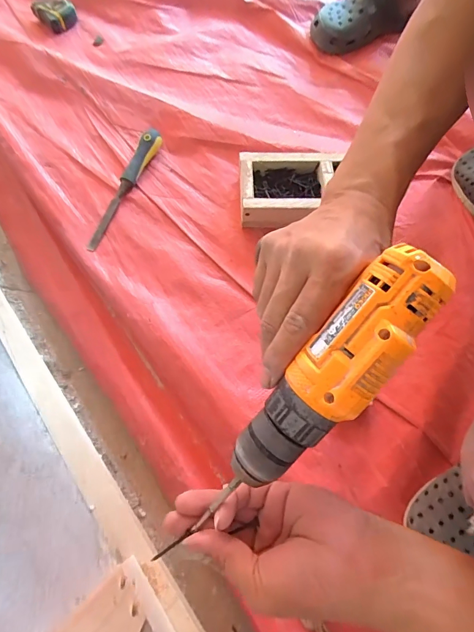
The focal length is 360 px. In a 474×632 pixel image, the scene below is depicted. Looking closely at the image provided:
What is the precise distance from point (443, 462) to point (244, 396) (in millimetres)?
275

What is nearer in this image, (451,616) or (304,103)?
(451,616)

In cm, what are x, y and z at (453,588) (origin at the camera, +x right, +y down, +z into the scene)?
(13.2, 16.6, 22.1)

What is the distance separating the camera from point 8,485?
0.311 metres

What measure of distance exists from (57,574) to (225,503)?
0.158 m

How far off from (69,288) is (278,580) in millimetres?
472

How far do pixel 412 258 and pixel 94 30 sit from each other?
0.846m

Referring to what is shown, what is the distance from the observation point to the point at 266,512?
29.6cm

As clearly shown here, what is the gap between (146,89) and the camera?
2.255 ft

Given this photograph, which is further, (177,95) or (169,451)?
(177,95)

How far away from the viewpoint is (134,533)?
42.6 centimetres

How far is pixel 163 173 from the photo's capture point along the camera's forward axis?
2.057 feet

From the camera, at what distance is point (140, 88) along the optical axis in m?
0.677

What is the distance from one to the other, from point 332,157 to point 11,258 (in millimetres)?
568

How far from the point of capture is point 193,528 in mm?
281

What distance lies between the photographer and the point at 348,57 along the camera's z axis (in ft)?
2.397

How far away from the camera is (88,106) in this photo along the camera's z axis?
0.648 metres

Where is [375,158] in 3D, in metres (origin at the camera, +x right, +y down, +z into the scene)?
(0.108, -0.123, 0.282)

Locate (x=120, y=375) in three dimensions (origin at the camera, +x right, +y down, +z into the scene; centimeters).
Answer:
(-16.7, 8.6, 51.8)

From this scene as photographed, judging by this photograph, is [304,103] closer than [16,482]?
No

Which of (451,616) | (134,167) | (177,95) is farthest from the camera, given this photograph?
(177,95)

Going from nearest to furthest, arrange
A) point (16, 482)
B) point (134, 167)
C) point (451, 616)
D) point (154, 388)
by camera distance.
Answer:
1. point (451, 616)
2. point (16, 482)
3. point (154, 388)
4. point (134, 167)

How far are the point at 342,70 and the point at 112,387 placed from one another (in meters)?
0.740
